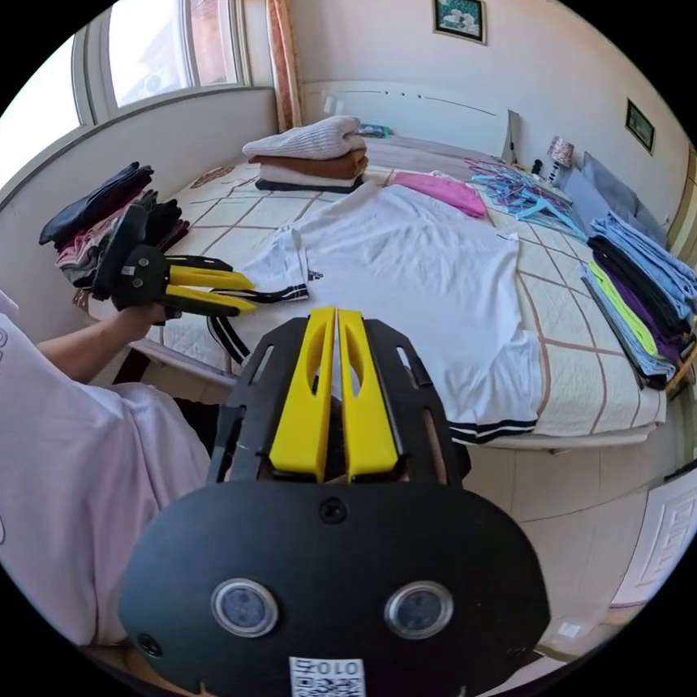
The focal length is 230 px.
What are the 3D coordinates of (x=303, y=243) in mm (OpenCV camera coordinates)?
(-101, -241, 481)

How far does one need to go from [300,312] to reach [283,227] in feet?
1.024

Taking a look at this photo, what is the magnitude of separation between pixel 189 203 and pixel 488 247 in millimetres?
1156

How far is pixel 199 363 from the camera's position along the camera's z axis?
1.403 feet

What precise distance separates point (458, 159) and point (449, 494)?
1906 mm

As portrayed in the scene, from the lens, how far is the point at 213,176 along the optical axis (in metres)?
0.903

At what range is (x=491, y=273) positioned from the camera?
0.450 m

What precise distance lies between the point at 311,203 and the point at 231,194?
1.308 feet

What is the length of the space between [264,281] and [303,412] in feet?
1.334

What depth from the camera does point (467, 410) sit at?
328 millimetres

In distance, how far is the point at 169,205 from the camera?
470 mm

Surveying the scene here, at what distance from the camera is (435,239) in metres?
0.509

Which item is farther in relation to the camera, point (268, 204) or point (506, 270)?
point (268, 204)

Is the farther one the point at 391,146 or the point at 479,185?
the point at 391,146

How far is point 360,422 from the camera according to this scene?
7.1 centimetres

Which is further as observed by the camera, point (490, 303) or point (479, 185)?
point (479, 185)

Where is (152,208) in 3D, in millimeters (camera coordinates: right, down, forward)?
(-592, -422, 449)

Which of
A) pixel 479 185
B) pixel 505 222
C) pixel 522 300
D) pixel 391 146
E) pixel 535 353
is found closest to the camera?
pixel 535 353

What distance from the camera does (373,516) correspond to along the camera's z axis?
0.149 feet

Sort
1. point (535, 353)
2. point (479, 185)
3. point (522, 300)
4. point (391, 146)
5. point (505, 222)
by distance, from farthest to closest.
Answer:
point (391, 146), point (479, 185), point (505, 222), point (522, 300), point (535, 353)

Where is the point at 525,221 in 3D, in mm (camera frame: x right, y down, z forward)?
(716, -498, 662)

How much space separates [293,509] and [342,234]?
1.821 feet

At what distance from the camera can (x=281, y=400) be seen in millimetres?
74
